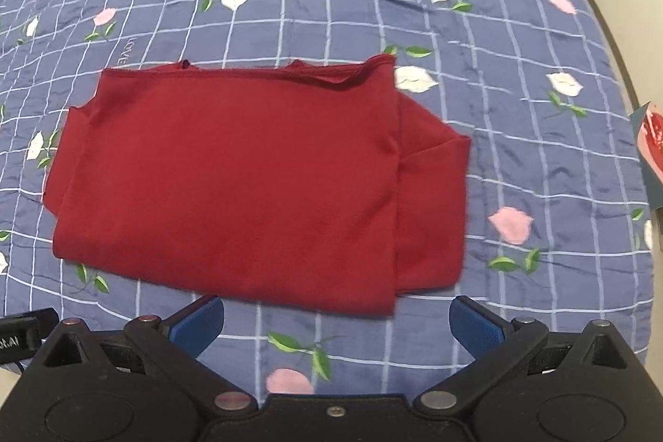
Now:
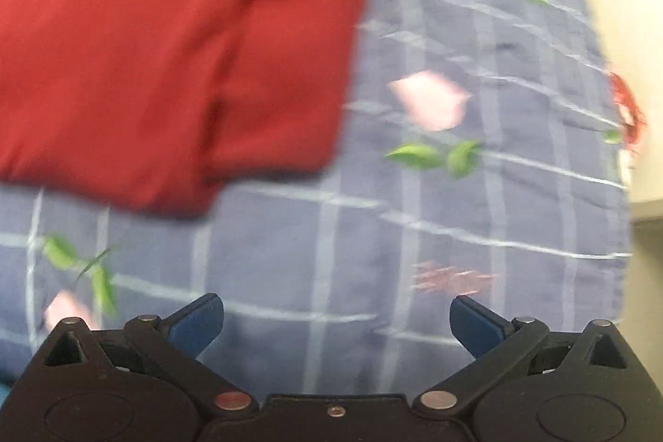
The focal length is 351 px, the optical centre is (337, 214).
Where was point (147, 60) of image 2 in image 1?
[336, 217]
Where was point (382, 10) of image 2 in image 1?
[478, 159]
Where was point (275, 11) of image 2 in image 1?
[418, 181]
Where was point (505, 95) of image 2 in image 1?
[559, 208]
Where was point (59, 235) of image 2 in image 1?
[284, 332]
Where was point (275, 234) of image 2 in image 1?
[429, 322]
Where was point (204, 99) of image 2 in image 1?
[389, 251]
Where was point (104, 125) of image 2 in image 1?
[314, 263]
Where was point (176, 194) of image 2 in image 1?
[378, 309]
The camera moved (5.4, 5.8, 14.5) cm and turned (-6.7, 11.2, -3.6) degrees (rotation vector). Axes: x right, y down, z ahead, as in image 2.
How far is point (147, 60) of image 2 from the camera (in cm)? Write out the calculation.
In image 1: (336, 217)
Lens distortion: too large to triangulate
Depth ≈ 18.0 cm
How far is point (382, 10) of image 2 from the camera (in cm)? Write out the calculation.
In image 1: (478, 159)
Lens distortion: too large to triangulate
Depth ≈ 23.1 cm
